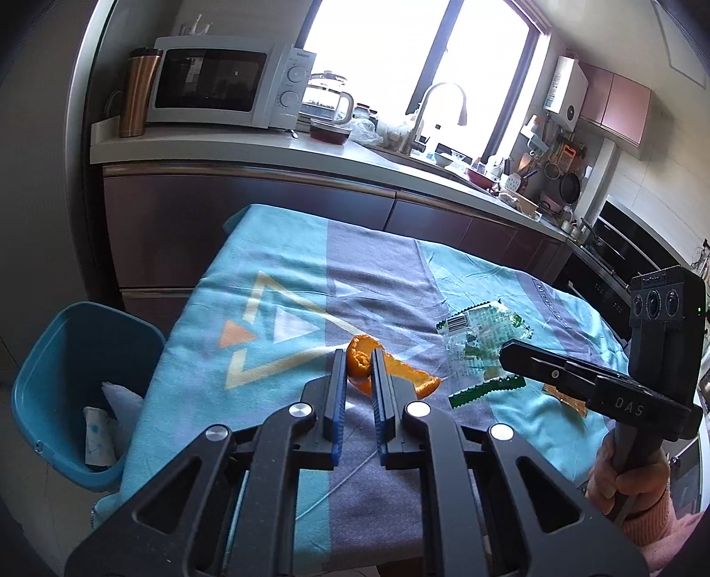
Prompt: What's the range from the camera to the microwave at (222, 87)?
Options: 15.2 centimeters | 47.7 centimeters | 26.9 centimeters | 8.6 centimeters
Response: 47.7 centimeters

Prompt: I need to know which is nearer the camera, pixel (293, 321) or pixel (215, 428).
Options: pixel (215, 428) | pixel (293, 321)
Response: pixel (215, 428)

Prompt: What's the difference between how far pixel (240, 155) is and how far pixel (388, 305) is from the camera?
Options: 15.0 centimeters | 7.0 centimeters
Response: 15.0 centimeters

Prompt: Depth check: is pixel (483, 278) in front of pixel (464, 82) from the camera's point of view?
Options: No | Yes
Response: Yes

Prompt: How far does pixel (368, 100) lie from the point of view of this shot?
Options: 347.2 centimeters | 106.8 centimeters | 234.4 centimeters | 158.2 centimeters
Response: 106.8 centimeters

